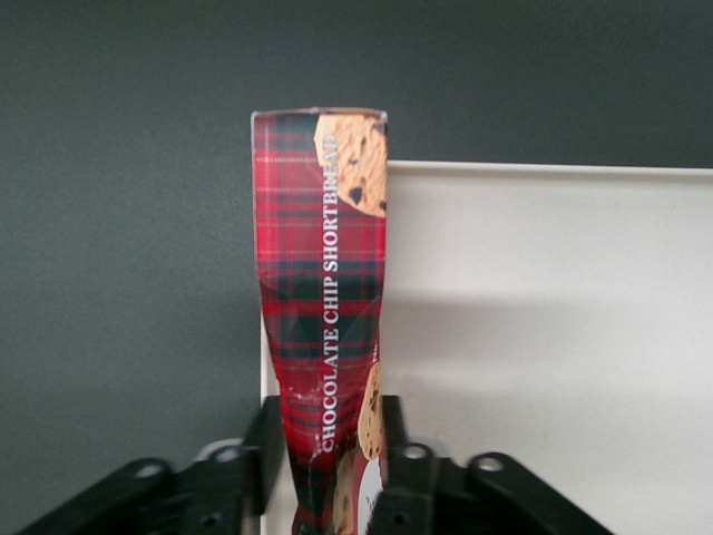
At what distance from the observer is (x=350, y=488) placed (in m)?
0.13

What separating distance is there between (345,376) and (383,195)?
0.167 ft

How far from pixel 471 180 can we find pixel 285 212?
0.10 m

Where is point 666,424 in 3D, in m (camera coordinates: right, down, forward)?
(0.134, 0.066, 0.187)

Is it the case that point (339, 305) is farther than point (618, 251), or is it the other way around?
point (618, 251)

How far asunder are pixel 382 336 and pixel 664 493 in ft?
0.47

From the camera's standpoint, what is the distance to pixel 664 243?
0.607ft

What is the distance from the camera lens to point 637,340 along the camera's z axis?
18.6 cm

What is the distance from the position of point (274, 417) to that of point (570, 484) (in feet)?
0.44

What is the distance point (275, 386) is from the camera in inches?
7.22

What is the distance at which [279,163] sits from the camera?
0.11 metres

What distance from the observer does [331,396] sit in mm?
122

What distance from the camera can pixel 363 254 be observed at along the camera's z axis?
0.12 meters

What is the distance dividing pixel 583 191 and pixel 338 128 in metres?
0.12

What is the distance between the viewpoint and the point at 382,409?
141 mm

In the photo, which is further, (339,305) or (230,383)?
(230,383)

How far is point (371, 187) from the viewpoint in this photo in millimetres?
113

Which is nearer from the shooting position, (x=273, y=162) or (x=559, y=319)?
(x=273, y=162)

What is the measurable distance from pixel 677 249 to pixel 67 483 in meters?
0.28

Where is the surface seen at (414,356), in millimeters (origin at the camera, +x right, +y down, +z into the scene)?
(23, 35, 182)

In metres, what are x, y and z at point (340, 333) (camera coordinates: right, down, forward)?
(-0.005, 0.017, 0.119)
